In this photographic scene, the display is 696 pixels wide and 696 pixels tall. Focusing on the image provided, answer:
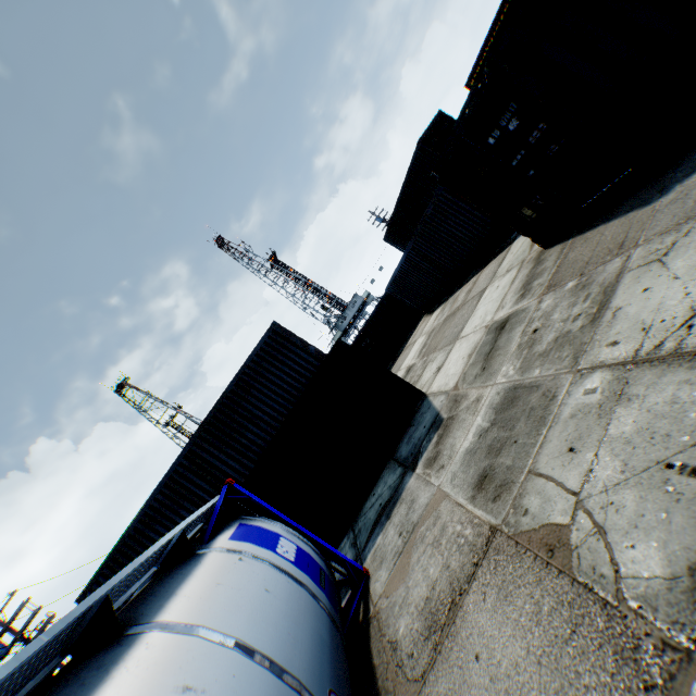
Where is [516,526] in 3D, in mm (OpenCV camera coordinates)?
(1677, 1785, 3473)

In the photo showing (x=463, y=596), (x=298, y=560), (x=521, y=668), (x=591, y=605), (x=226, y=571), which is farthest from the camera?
(x=298, y=560)

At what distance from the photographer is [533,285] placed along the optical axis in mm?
7055

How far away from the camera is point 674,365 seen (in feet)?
9.41

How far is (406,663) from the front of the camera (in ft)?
12.4

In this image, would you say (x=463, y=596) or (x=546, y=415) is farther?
(x=546, y=415)

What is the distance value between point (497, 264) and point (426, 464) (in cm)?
748

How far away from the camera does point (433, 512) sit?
17.3 ft

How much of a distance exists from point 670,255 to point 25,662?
6396 mm

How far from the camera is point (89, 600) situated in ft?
8.48

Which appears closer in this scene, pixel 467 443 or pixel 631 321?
pixel 631 321

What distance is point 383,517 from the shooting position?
23.6ft

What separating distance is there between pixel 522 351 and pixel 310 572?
4.67m

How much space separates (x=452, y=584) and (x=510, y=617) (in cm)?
103

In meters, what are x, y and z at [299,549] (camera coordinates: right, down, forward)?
(-0.75, 3.13, 5.40)

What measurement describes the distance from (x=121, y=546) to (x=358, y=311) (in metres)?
49.5

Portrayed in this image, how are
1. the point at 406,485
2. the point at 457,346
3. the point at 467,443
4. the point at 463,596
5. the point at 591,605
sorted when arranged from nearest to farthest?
the point at 591,605, the point at 463,596, the point at 467,443, the point at 406,485, the point at 457,346

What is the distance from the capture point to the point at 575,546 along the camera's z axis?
2.73 metres

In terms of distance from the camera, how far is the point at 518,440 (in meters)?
4.32

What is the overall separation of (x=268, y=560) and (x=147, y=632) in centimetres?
188

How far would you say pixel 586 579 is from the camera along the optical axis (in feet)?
8.21

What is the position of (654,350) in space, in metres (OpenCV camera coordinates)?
(2.78, 0.02, 3.16)

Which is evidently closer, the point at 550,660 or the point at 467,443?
the point at 550,660
